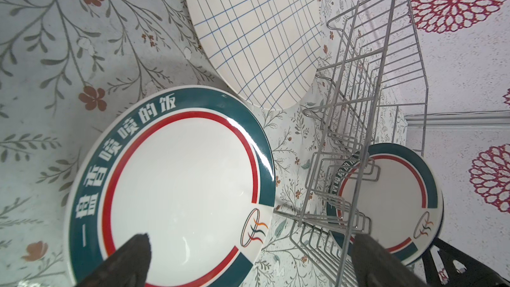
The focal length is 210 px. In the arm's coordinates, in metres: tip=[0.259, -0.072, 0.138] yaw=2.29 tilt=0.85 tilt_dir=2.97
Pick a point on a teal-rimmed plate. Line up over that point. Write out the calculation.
Teal-rimmed plate: pixel (175, 186)
Going straight down, the gripper lands at: (155, 191)
Gap right in the picture ≈ 0.018 m
Gap up in the picture ≈ 0.001 m
Picture right, in the arm's axes = (cos(yaw), sin(yaw)) = (cos(2.29), sin(2.29)) = (-0.659, 0.752)
Picture up, in the arm's axes = (-sin(yaw), cos(yaw)) = (-0.752, -0.659)
Move = gap right * picture right + gap up * picture up = 0.018 * (-0.659, 0.752) + 0.001 * (-0.752, -0.659) = (-0.013, 0.013) m
Goal = tip + move = (0.259, -0.072) + (-0.013, 0.013) = (0.246, -0.059) m
Distance to move = sqrt((-0.013)^2 + 0.013^2) = 0.018 m
Lined up before moving (within 0.02 m)? 0.018 < 0.02, so yes
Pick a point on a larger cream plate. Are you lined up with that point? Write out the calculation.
Larger cream plate: pixel (255, 17)
Going straight down, the gripper lands at: (155, 191)
Gap right in the picture ≈ 0.125 m
Gap up in the picture ≈ 0.187 m
Picture right, in the arm's axes = (cos(yaw), sin(yaw)) = (cos(2.29), sin(2.29)) = (-0.659, 0.752)
Picture up, in the arm's axes = (-sin(yaw), cos(yaw)) = (-0.752, -0.659)
Move = gap right * picture right + gap up * picture up = 0.125 * (-0.659, 0.752) + 0.187 * (-0.752, -0.659) = (-0.223, -0.029) m
Goal = tip + move = (0.259, -0.072) + (-0.223, -0.029) = (0.036, -0.101) m
Distance to move = sqrt((-0.223)^2 + (-0.029)^2) = 0.225 m
Lined up (within 0.02 m)? 0.225 >= 0.02, so no
